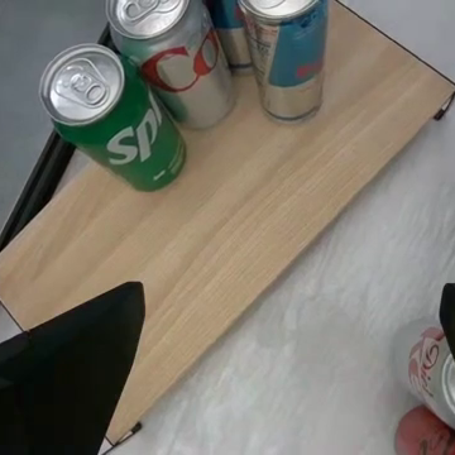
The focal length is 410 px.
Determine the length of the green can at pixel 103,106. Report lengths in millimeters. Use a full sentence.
The length of the green can at pixel 103,106 is about 122 mm.
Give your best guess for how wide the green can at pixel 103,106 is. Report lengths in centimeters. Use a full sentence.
From the image, the width of the green can at pixel 103,106 is estimated at 5.9 cm.
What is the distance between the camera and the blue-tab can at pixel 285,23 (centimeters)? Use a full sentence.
In camera coordinates, the blue-tab can at pixel 285,23 has a depth of 22.3 cm.
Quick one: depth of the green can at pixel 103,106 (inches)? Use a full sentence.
The distance from the camera to the green can at pixel 103,106 is 9.4 in.
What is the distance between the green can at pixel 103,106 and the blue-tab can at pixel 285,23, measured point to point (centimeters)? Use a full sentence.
The distance of the green can at pixel 103,106 from the blue-tab can at pixel 285,23 is about 11.4 cm.
